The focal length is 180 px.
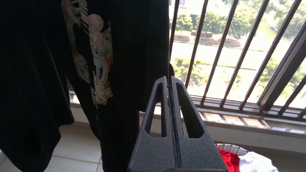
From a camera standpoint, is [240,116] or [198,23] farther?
[240,116]

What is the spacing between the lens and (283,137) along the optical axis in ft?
3.84

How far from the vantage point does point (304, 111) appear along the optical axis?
3.693 feet

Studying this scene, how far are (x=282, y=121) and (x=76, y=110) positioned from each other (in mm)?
1328

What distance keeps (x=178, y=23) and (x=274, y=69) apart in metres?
0.61

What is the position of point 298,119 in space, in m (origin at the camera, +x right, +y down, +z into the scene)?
(0.907, 0.213, 1.155)

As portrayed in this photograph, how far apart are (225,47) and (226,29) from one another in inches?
3.99

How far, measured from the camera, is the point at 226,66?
1049 millimetres

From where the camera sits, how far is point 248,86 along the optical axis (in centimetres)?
112.5

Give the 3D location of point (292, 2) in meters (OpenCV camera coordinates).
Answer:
(0.605, -0.361, 0.814)

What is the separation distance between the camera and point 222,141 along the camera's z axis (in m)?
1.28

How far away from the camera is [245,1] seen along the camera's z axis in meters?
0.83

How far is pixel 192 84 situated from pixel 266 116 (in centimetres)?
51.6

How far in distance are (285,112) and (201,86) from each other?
559 millimetres

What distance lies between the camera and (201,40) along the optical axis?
37.77 inches

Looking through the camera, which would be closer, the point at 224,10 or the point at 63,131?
the point at 224,10

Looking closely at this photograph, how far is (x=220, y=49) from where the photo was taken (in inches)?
38.06

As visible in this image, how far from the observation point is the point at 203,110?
1.20 meters

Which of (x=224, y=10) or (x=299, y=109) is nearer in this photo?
(x=224, y=10)

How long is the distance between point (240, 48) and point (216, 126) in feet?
1.62

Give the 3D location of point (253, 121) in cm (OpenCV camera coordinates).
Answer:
(63.3, 22.2, 117.0)
